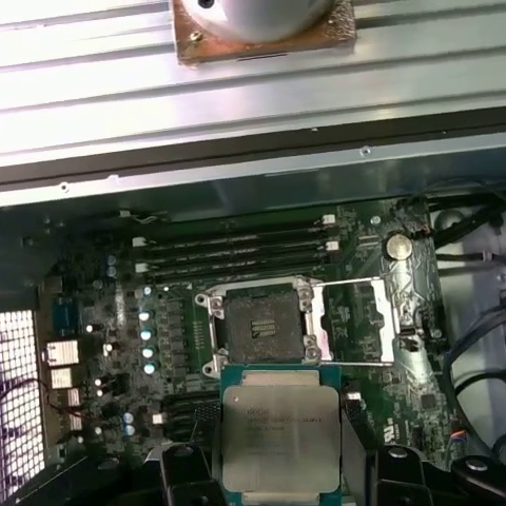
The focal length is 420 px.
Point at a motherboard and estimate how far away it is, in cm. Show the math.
Location: (154, 300)
Endpoints: (43, 347), (442, 331)
Size in the image = sqrt((442 - 43)^2 + (347 - 331)^2) = 399 px
True size ≈ 30.2 cm
Depth = focal length * true size / size in the image = 420 * 30.2 / 399 = 31.8 cm
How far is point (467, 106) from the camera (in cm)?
35.7
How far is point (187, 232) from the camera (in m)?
0.335
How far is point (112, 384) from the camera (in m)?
0.324
